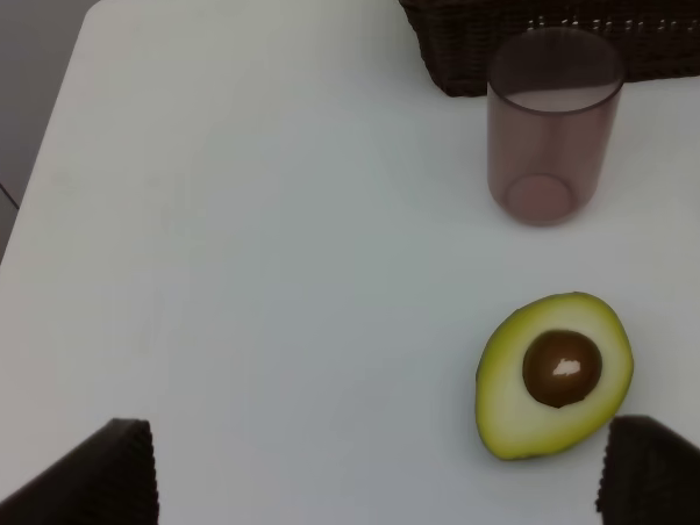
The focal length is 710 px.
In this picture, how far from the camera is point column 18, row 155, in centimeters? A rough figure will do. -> 80 cm
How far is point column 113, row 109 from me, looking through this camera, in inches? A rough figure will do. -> 21 in
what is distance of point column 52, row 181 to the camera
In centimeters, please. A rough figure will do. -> 50 cm
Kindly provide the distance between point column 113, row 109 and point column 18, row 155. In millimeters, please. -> 327 mm
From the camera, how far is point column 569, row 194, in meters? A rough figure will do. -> 0.40 m
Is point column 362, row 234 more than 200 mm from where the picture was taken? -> Yes
